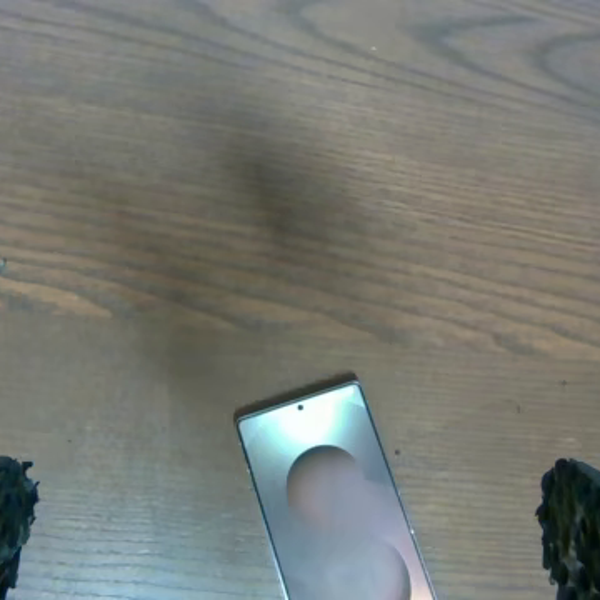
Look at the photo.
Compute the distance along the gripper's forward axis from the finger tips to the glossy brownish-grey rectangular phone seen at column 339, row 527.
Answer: 5.4 inches
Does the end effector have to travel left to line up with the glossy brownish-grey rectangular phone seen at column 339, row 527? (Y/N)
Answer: N
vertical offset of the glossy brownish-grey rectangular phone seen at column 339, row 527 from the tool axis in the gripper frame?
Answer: 6.6 inches down
